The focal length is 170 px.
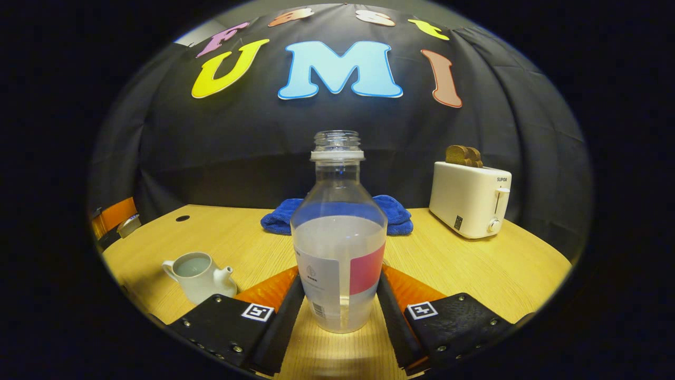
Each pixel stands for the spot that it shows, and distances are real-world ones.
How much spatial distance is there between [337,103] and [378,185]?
10.69 inches

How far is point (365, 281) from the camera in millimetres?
87

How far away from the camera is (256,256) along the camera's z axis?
23.3 cm

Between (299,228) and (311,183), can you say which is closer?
(299,228)

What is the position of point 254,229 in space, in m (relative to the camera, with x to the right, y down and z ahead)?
(-0.186, 0.088, 0.327)

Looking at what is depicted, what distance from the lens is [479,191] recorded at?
0.221 m

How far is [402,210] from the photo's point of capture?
349mm

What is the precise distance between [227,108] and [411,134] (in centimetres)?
54.7

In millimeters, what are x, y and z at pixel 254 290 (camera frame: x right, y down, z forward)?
(-57, 73, 84)

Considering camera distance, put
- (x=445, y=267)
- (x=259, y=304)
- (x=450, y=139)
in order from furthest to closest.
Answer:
1. (x=450, y=139)
2. (x=445, y=267)
3. (x=259, y=304)

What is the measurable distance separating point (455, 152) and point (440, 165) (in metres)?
0.061

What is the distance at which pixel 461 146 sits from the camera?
0.279 metres

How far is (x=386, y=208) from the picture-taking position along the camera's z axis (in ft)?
1.263

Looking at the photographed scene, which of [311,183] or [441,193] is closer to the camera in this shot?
[441,193]

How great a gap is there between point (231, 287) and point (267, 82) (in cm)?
53.1

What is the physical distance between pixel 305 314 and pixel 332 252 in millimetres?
126

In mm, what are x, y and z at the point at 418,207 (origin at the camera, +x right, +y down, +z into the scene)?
(240, 45, 467)

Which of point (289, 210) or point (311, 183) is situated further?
point (311, 183)

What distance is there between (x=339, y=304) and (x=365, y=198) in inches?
3.21

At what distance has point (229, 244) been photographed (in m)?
0.258

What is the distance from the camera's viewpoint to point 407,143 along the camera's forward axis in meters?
0.413

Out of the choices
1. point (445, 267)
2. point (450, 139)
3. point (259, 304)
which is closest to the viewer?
point (259, 304)

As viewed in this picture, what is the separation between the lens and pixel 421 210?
0.441 m
